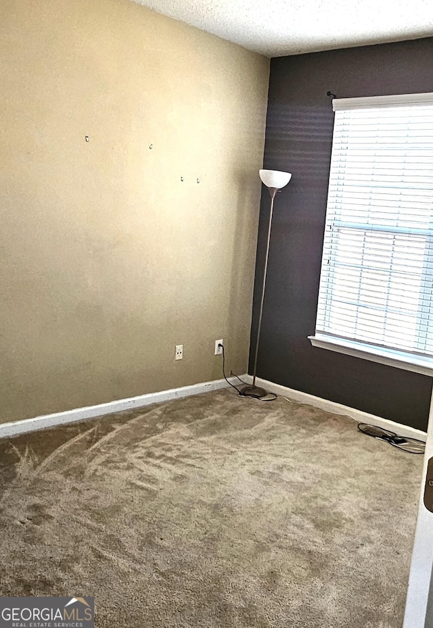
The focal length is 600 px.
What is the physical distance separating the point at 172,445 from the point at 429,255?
6.50 ft

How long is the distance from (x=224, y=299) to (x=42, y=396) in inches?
63.3

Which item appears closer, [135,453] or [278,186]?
[135,453]

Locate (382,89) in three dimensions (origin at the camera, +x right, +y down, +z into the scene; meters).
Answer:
(1.09, -1.47, 3.90)

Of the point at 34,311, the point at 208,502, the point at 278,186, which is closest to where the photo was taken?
the point at 208,502

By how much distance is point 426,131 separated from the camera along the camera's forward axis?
373 cm

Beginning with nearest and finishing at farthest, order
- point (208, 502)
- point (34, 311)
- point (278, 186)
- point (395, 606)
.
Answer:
point (395, 606) → point (208, 502) → point (34, 311) → point (278, 186)

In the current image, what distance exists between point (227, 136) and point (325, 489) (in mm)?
2556

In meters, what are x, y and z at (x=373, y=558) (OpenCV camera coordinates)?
(0.66, 1.03, 2.51)

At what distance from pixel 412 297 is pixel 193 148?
1.78 metres

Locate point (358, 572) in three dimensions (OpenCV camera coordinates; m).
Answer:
(0.58, 1.05, 2.41)

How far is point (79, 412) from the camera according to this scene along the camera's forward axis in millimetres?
3752

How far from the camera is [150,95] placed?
12.4ft

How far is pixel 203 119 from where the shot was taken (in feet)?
13.5

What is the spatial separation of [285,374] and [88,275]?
1.77 m

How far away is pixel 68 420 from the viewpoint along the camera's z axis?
12.2 feet

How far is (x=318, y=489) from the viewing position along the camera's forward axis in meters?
3.09

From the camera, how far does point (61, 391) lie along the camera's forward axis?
366cm

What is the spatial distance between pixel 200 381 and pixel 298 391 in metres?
0.74

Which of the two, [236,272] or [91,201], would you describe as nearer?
[91,201]

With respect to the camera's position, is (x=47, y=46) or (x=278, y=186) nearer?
(x=47, y=46)

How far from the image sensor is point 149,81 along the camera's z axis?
375 cm

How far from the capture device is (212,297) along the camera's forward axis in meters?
4.48
